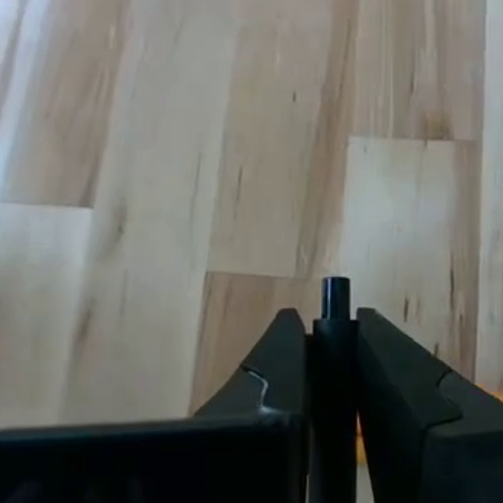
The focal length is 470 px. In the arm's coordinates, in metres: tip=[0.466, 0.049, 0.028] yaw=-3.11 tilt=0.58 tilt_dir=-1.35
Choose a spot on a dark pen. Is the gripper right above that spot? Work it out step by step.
Dark pen: at (335, 293)
Going straight down, the gripper lands at: (349, 341)
Offset right in the picture ≈ -0.002 m
Offset up in the picture ≈ 0.009 m
Picture right, in the arm's axes = (cos(yaw), sin(yaw)) = (cos(-3.11), sin(-3.11)) = (-1.000, -0.032)
Picture up, in the arm's axes = (-sin(yaw), cos(yaw)) = (0.032, -1.000)
Move = offset right × picture right + offset up × picture up = -0.002 × (-1.000, -0.032) + 0.009 × (0.032, -1.000) = (0.002, -0.009) m
New position = tip + move = (0.466, 0.049) + (0.002, -0.009) = (0.468, 0.040) m
Length of the move = √(0.002² + (-0.009)²) = 0.009 m
Lined up (within 0.02 m)? 0.009 < 0.02, so yes
